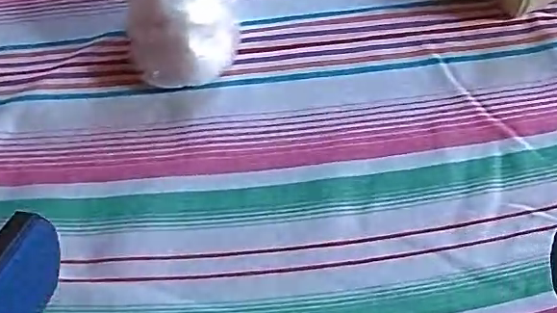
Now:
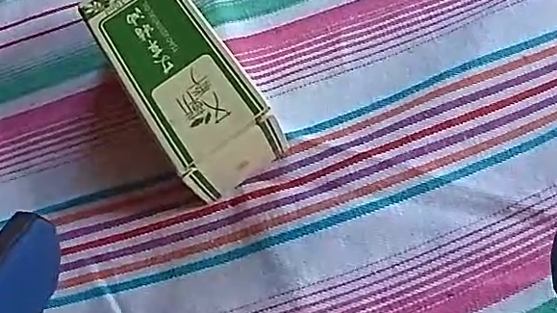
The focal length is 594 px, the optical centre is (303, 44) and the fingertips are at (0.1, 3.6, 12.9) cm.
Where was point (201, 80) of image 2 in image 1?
out of view
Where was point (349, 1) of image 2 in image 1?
out of view
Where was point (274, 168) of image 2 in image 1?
[550, 7]
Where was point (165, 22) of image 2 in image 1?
out of view
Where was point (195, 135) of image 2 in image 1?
out of view
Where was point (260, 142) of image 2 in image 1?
out of view
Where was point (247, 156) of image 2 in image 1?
out of view
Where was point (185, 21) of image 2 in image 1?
out of view
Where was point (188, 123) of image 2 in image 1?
out of view
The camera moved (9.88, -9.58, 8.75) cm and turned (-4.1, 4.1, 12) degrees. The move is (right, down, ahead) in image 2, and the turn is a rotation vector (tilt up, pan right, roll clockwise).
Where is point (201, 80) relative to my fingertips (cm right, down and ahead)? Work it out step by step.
Match in image 1: out of view, so can't triangulate
Depth by eye ≈ 16.1 cm
Right of the camera = (x − centre x) × depth ÷ focal length = (201 − 303) × 16.1 ÷ 594 = -2.8 cm
Down from the camera = (y − centre y) × depth ÷ focal length = (80 − 44) × 16.1 ÷ 594 = 1.0 cm
Offset = (right, down, depth) − fingertips = (-2.8, 1.0, 16.1) − (0.1, 3.6, 12.9) = (-2.9, -2.6, 3.2) cm
If I closed now, would that point be between the fingertips? no
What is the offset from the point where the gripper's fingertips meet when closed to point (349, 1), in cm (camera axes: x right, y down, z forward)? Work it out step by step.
Match in image 1: out of view, so can't triangulate
Depth by eye ≈ 20.6 cm
Right of the camera = (x − centre x) × depth ÷ focal length = (349 − 303) × 20.6 ÷ 594 = 1.6 cm
Down from the camera = (y − centre y) × depth ÷ focal length = (1 − 44) × 20.6 ÷ 594 = -1.5 cm
Offset = (right, down, depth) − fingertips = (1.6, -1.5, 20.6) − (0.1, 3.6, 12.9) = (1.5, -5.1, 7.7) cm
If I closed now, would that point be between the fingertips? no
